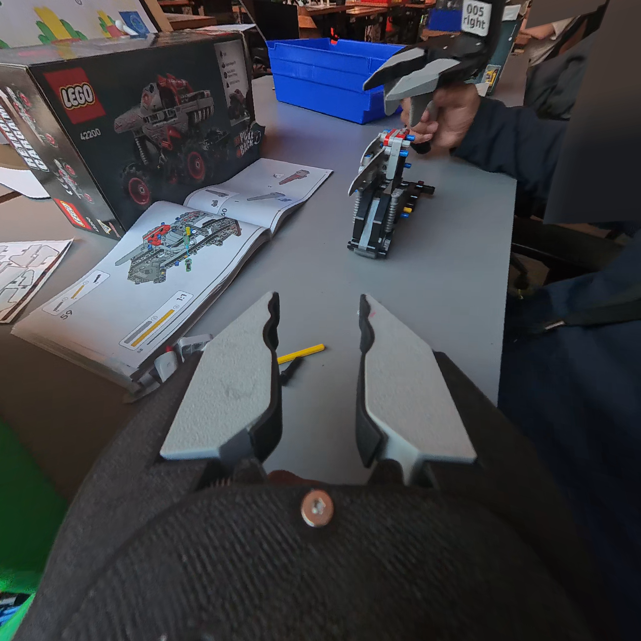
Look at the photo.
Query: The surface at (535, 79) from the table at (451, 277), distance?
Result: 1178 millimeters
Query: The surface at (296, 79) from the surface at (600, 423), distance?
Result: 766 millimeters
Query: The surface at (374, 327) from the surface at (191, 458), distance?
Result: 73 millimeters
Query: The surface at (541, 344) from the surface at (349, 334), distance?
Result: 197 millimeters
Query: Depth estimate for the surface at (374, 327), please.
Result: 105 millimeters
